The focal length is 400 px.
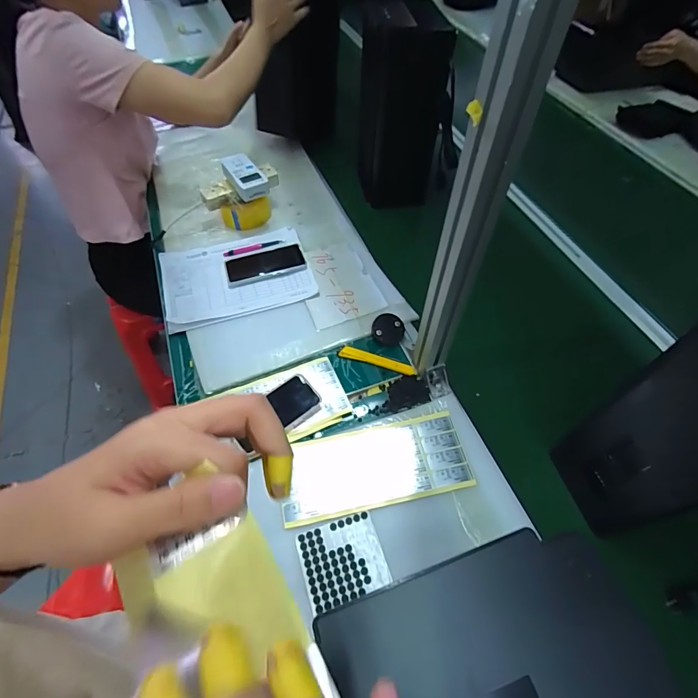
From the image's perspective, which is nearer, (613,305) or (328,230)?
(613,305)

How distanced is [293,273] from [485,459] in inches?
19.85

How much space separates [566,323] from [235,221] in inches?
29.17

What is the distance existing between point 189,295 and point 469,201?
1.929 ft

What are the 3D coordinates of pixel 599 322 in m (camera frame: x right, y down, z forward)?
(0.492, -0.051, 0.792)

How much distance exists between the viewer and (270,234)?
0.89m

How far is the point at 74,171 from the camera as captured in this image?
0.90 meters

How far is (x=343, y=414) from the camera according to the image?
66.1cm

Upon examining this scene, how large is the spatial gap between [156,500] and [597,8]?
1.78m

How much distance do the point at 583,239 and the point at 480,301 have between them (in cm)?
55.5

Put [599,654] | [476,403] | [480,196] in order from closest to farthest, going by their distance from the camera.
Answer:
[599,654] → [480,196] → [476,403]

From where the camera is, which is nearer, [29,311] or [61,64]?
[61,64]

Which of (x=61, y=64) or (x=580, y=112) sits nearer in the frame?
(x=61, y=64)

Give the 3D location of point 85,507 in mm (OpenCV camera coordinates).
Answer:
(-112, 67, 171)

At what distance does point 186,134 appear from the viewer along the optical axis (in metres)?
1.17

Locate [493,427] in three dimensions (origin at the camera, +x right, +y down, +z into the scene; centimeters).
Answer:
(24.0, 13.0, 67.2)

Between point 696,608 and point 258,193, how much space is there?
37.65 inches

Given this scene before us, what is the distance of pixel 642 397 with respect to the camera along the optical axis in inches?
17.64

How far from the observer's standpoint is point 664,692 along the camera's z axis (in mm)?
198

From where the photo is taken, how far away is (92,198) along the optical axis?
92.5 centimetres

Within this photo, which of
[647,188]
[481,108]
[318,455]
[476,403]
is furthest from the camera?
[647,188]

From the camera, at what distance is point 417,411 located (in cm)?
66.0

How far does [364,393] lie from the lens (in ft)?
2.25
